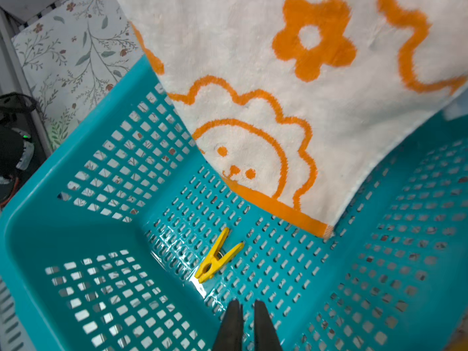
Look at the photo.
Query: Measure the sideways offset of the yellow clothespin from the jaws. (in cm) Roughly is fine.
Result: 4 to the left
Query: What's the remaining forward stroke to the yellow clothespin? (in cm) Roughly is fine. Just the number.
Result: 11
